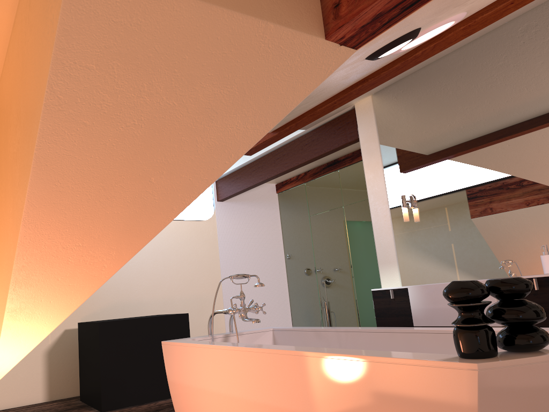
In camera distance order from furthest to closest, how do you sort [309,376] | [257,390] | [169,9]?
[257,390] → [309,376] → [169,9]

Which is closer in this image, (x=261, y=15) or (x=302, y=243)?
(x=261, y=15)

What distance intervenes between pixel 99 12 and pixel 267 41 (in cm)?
43

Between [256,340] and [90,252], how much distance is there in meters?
1.61

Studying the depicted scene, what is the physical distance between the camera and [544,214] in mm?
2920

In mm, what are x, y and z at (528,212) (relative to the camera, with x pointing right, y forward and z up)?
(1605, 3003, 78)

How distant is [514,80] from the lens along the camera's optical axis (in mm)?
3112

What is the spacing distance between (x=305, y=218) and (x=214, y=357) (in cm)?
434

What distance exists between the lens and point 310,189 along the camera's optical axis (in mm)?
6475

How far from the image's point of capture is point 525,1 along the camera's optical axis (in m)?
2.11

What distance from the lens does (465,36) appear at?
2.36 m

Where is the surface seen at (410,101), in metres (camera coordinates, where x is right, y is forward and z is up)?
(1.09, 3.80, 0.99)

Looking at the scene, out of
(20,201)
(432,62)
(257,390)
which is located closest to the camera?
(20,201)

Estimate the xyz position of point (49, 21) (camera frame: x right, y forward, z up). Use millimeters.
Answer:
(-532, 1124, 481)

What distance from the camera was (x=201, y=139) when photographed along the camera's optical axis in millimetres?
1453

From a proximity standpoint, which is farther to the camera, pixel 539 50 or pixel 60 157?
pixel 539 50

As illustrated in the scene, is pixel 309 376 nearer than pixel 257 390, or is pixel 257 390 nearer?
pixel 309 376

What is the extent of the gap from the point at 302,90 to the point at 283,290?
18.1 ft

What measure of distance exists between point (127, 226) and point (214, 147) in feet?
1.41

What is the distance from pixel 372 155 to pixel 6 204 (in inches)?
120

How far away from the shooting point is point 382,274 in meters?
4.01

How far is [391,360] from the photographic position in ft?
4.62

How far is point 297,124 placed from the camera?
11.0 feet
